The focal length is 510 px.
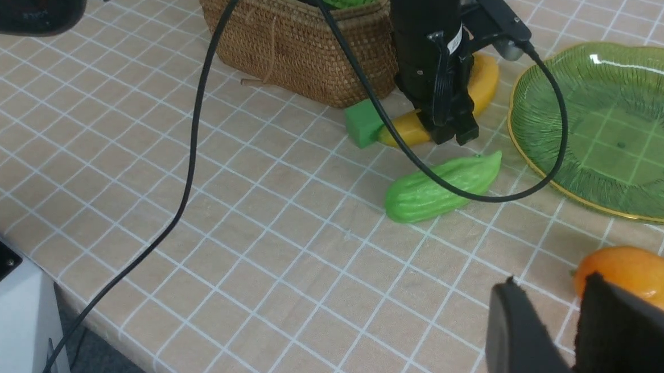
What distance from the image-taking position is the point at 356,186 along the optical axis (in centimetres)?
56.6

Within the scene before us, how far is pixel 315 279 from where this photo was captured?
503 millimetres

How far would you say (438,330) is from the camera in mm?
455

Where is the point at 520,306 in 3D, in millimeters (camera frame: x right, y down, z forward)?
(36, 23, 96)

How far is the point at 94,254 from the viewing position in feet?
1.816

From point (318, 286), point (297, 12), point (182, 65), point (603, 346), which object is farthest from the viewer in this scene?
point (182, 65)

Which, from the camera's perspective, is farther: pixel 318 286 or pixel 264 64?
pixel 264 64

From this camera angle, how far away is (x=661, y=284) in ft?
1.311

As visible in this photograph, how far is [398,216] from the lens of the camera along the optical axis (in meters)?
0.513

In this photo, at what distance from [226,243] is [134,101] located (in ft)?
0.907

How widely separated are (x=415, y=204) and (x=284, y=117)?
0.227m

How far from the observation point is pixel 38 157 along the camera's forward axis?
654 mm

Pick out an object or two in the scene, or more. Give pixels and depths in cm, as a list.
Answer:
- white box (9, 324): 51.0 cm
- orange mango (640, 278): 40.4 cm

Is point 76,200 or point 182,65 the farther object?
point 182,65

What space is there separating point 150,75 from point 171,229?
0.889 ft

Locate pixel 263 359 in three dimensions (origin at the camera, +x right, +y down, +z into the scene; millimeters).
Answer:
(-61, 154, 460)

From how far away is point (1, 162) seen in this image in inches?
25.78

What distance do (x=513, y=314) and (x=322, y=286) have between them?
0.412 m
